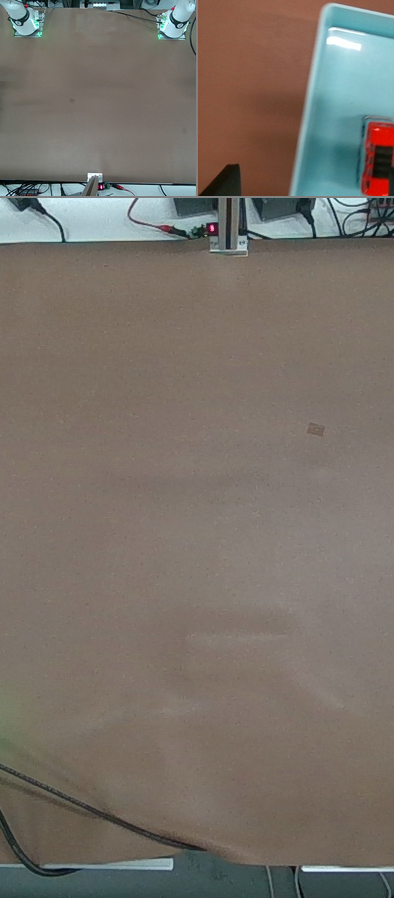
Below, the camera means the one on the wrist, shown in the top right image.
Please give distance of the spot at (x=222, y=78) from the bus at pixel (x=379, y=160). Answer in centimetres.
27.6
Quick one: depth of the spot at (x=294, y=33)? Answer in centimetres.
41.0
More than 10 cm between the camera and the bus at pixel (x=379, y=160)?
Yes
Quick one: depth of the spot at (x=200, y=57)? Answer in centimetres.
42.9
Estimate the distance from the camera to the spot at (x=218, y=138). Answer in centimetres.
44.0
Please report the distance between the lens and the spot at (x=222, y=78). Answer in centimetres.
42.9
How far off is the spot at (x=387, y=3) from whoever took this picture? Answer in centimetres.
38.9
